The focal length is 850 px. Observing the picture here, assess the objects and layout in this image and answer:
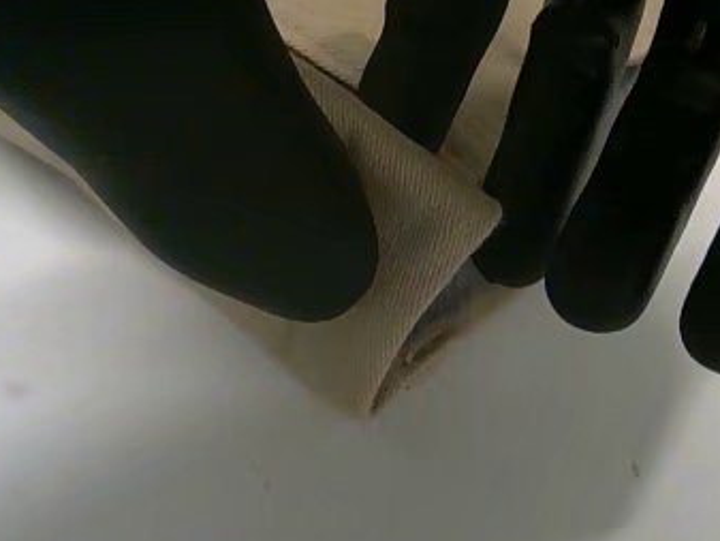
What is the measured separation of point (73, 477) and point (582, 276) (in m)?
0.078

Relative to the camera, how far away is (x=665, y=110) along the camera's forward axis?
118 mm

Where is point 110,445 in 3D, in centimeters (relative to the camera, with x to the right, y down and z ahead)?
(-3.7, 2.6, 12.9)

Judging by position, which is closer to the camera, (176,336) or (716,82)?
(716,82)

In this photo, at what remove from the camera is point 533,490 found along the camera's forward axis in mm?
139

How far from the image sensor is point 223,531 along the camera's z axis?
0.124 meters

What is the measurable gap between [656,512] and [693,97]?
0.073 meters

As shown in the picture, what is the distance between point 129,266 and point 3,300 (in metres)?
0.020

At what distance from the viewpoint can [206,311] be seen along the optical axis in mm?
146

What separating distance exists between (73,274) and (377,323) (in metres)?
0.052

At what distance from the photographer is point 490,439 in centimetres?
14.4

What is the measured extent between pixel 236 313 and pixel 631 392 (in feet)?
0.249

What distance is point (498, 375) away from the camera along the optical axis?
153 mm

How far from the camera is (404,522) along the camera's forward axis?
0.429ft

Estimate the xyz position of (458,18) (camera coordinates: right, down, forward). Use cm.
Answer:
(1.7, -4.4, 14.9)

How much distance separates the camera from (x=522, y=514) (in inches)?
5.36

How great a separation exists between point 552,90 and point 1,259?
0.092 m

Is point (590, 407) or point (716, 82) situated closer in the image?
point (716, 82)

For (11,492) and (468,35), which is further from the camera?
(468,35)

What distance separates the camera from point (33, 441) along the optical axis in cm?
12.7

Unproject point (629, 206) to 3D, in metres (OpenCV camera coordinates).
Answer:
(0.038, -0.009, 0.117)
